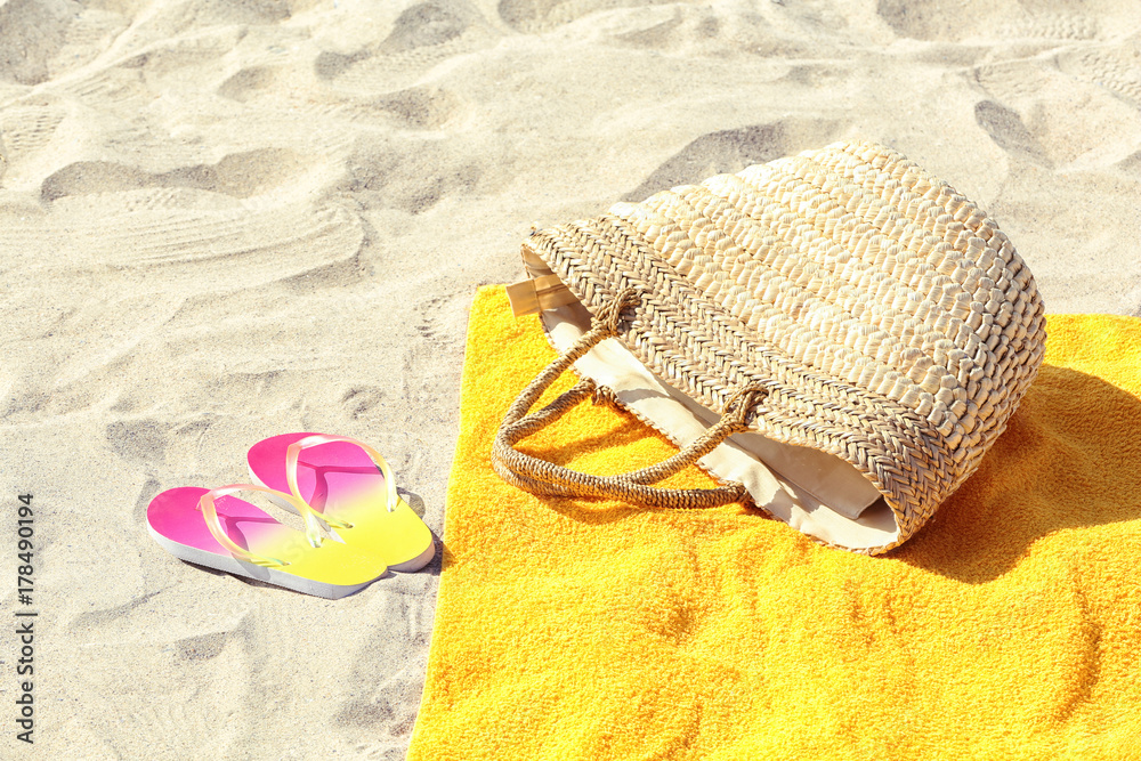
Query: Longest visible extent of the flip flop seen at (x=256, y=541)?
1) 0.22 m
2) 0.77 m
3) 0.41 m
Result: 1) 0.22 m
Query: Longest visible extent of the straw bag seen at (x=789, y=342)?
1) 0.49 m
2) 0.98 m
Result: 1) 0.49 m
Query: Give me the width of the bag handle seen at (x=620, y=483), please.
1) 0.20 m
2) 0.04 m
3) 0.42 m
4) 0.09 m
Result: 1) 0.20 m
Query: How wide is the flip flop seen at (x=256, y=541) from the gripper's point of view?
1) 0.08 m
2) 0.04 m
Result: 1) 0.08 m
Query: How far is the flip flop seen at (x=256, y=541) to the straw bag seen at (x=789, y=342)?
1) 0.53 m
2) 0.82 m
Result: 1) 0.53 m
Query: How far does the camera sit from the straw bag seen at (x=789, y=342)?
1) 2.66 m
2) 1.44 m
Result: 2) 1.44 m
